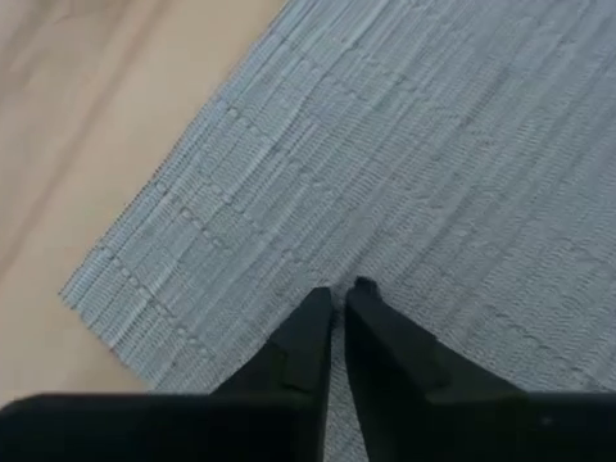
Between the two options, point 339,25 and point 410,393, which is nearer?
point 410,393

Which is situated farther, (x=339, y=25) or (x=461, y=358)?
(x=339, y=25)

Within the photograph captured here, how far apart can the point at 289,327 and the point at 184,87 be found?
0.221 ft

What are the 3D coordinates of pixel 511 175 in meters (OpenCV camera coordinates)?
(0.045, -0.012, 0.094)

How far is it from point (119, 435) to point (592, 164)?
0.331 ft

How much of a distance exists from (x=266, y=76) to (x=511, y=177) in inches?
2.45

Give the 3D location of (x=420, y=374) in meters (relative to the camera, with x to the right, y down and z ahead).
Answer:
(0.017, 0.021, 0.062)

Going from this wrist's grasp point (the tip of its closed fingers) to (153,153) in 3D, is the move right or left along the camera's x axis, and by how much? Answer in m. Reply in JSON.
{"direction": "left", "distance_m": 0.047}

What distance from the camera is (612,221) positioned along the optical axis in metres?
0.090

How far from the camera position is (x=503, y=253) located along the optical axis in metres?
0.093

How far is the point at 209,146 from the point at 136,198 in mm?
24

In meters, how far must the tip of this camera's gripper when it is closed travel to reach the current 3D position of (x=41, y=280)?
0.080

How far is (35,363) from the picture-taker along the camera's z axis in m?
0.109

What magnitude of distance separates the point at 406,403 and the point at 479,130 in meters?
0.064

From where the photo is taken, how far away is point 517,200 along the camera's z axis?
3.67 inches

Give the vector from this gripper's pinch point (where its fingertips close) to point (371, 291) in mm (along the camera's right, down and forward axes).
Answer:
(9, -5, -12)

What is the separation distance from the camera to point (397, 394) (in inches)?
2.59

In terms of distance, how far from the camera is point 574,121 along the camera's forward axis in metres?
0.092

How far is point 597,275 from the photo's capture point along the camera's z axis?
9.0 cm

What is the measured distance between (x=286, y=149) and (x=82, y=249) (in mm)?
61

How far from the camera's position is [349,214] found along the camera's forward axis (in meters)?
0.099

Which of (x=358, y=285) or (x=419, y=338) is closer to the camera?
(x=419, y=338)

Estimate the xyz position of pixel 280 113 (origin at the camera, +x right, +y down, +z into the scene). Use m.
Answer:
(-0.007, -0.029, 0.102)

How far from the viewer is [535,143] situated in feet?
0.306
